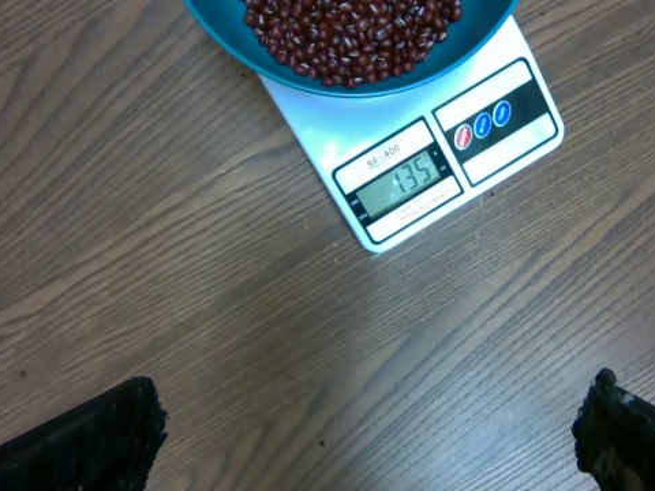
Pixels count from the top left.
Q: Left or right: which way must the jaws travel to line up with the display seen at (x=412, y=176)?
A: Right for the display seen at (x=412, y=176).
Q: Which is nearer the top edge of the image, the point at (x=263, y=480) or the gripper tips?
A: The gripper tips are closer to the top edge than the point at (x=263, y=480).
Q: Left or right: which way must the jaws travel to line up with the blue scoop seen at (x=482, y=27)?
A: Right for the blue scoop seen at (x=482, y=27).
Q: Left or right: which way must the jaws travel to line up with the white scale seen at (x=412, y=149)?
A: Right for the white scale seen at (x=412, y=149).
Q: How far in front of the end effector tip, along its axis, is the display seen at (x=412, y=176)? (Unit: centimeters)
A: 20.5 cm ahead.
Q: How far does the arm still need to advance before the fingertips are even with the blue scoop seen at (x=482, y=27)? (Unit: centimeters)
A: 16.4 cm or so.
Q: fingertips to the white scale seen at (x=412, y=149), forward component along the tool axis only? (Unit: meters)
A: The white scale seen at (x=412, y=149): 0.208 m.
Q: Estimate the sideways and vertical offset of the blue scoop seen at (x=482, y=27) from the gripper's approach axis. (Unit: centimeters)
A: It's 5.0 cm to the right and 7.3 cm up.
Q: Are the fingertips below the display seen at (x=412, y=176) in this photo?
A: Yes.
